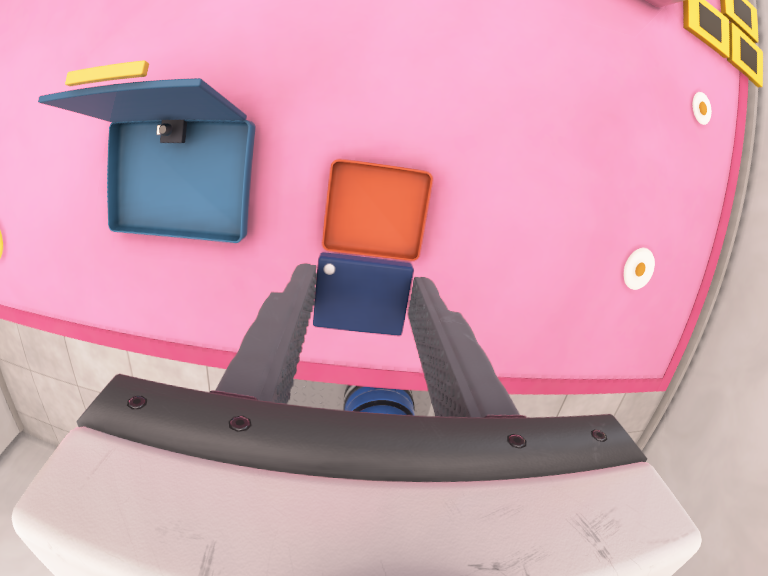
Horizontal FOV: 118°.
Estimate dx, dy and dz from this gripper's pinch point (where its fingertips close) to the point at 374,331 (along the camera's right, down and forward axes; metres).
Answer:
(0.006, 0.024, 0.011)

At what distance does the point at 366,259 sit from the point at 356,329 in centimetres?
4.2

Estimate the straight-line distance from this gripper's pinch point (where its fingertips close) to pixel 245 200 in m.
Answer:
0.311

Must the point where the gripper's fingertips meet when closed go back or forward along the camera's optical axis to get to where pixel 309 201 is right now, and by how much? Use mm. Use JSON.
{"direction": "forward", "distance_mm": 266}

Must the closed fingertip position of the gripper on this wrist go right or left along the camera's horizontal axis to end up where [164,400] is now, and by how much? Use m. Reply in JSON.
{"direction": "left", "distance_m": 0.035}

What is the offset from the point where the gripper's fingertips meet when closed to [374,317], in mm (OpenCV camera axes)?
(6, 16, 8)

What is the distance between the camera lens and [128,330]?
52.4cm

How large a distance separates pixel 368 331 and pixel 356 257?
0.045 metres

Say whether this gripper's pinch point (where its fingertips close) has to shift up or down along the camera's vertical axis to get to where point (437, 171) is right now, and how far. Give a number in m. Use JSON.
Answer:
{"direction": "up", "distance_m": 0.155}

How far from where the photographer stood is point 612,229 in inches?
20.14

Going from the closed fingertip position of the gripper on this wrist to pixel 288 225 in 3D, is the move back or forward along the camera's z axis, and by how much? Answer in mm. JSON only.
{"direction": "forward", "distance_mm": 275}

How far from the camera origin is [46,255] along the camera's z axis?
463mm

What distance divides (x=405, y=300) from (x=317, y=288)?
51 millimetres

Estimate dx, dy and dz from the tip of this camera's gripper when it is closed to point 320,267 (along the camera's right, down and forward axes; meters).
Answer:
(-0.023, -0.013, -0.005)

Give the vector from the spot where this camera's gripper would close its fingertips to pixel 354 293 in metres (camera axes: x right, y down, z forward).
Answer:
(-0.005, 0.002, 0.002)

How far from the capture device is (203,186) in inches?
17.78

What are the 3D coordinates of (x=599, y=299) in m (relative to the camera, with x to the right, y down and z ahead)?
(0.364, 0.019, 0.555)

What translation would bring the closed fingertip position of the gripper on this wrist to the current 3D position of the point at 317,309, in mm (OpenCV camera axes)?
(-27, 11, 4)

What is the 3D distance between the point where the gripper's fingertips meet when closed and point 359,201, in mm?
290

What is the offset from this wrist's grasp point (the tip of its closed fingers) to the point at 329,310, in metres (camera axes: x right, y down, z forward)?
(-0.020, 0.012, 0.004)
